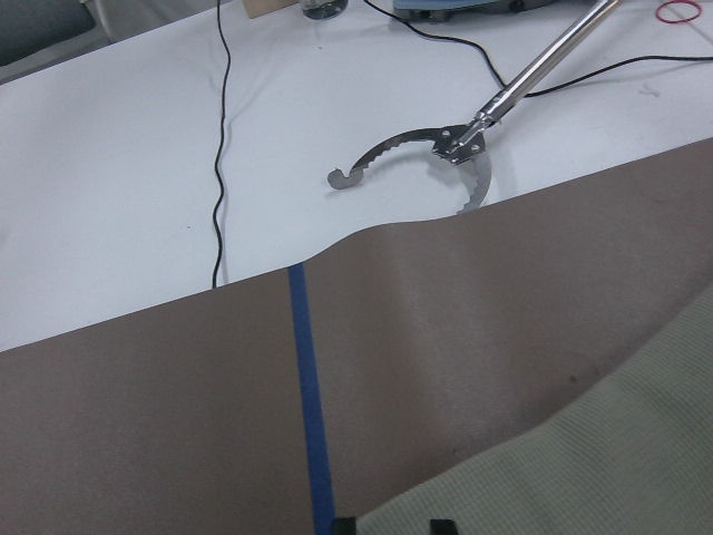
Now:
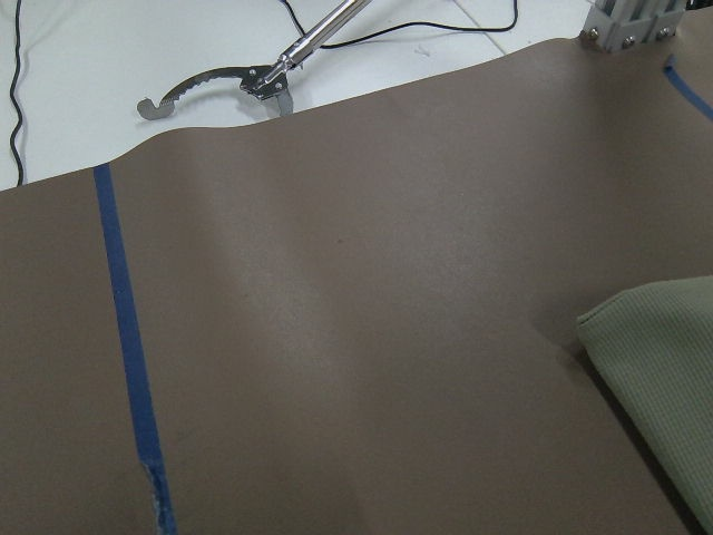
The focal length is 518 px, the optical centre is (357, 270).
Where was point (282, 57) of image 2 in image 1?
[479, 115]
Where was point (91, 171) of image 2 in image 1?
[286, 271]
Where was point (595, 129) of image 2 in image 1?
out of view
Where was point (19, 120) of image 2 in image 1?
[221, 193]
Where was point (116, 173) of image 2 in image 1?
[310, 275]
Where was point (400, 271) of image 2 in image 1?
[665, 436]
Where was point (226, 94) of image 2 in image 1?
[416, 157]
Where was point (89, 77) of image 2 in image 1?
[284, 145]
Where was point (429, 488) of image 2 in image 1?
out of view
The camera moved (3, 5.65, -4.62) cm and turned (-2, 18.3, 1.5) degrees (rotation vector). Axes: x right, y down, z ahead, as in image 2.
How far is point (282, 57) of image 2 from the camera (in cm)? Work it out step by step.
In image 1: (479, 115)
Lens distortion: small
Corrected for the turn = (479, 115) rotated by (2, -18.3, -1.5) degrees = (307, 98)
Parallax in y = 98 - 57 = 41 px
Pixels from centre = 98 - 270 = -172 px
Depth = (focal length * move down - pixels from centre * move ahead) / parallax = (518 * 5.65 - (-172) * (-4.62)) / 41 = (2926.7 - 794.64) / 41 = 2132.06 / 41 = 52.0 cm
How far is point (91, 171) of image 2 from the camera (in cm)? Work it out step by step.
In image 1: (286, 271)
Lens distortion: small
Corrected for the turn = (286, 271) rotated by (2, -18.3, -1.5) degrees = (103, 256)
Parallax in y = 256 - 171 = 85 px
Pixels from centre = 256 - 270 = -14 px
Depth = (focal length * move down - pixels from centre * move ahead) / parallax = (518 * 5.65 - (-14) * (-4.62)) / 85 = (2926.7 - 64.68) / 85 = 2862.02 / 85 = 33.7 cm
